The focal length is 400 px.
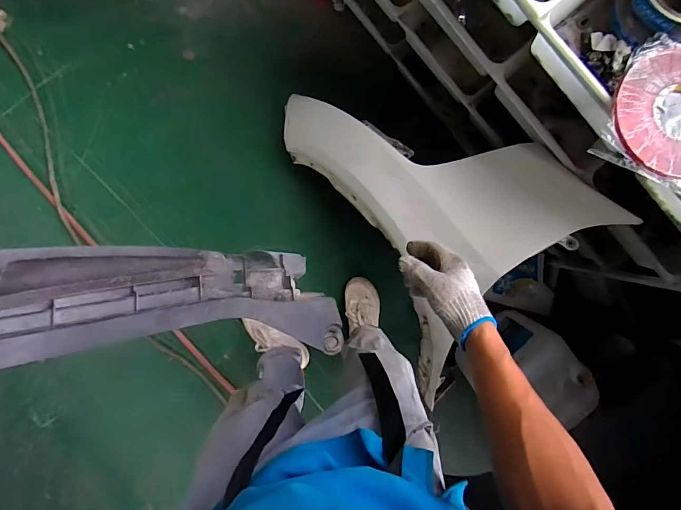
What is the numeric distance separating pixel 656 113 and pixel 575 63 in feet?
0.427

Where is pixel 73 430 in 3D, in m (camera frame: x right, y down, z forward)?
(-0.822, 0.539, 1.419)

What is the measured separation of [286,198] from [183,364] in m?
0.626

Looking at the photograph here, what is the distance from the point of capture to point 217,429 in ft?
2.434

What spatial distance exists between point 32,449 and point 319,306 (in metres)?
1.371

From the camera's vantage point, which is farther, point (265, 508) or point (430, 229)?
point (430, 229)

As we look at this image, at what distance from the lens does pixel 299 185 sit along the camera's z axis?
135.5 cm

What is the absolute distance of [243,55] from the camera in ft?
4.216

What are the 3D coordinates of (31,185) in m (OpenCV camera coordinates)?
(-0.941, -0.224, 1.342)

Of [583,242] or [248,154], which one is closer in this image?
[583,242]

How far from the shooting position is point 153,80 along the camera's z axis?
1282 mm

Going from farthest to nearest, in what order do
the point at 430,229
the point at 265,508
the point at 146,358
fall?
the point at 146,358 → the point at 430,229 → the point at 265,508

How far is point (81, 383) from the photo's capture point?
4.587ft

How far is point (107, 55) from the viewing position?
129.8 centimetres

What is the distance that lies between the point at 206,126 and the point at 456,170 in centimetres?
88.4

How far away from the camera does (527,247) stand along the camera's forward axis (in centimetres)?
72.5

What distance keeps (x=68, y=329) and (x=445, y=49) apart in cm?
92.0

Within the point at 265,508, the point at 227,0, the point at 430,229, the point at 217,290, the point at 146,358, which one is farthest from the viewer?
the point at 146,358

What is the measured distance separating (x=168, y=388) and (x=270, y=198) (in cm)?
69.4

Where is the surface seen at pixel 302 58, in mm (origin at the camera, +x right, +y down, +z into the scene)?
(-126, -671, 1324)

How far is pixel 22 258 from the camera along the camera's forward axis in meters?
0.364

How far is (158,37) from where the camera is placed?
4.159 feet

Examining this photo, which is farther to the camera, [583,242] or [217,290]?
[583,242]
